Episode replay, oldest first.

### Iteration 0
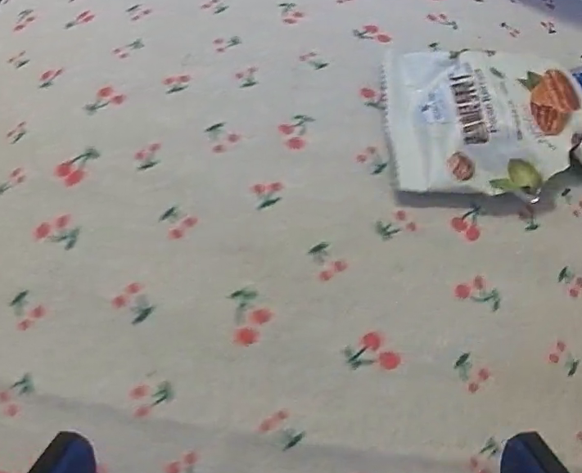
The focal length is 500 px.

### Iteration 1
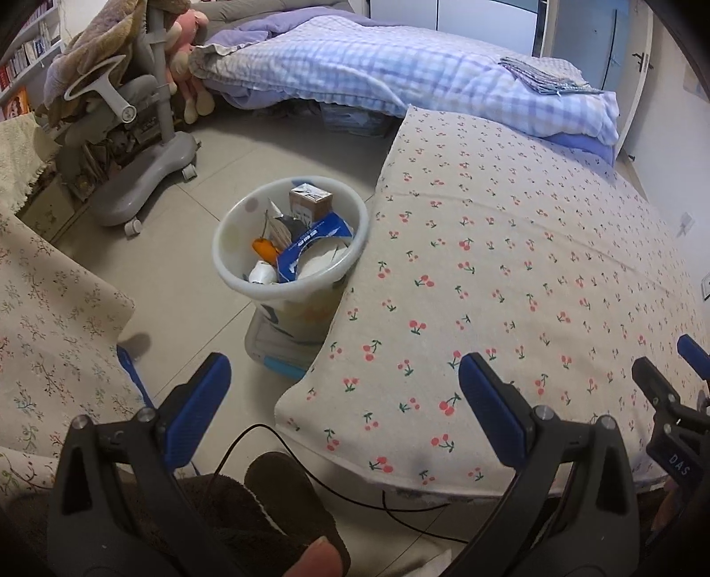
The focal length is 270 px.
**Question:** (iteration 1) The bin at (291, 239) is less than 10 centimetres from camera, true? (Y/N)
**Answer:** N.

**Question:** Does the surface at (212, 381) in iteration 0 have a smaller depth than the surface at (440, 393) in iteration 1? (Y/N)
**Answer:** Y.

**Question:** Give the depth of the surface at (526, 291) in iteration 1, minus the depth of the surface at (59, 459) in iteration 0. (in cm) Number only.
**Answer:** 13.0

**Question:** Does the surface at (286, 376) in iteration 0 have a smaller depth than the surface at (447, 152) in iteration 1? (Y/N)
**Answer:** Y.

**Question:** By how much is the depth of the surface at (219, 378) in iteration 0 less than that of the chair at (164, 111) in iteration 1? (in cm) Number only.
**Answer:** 67.2

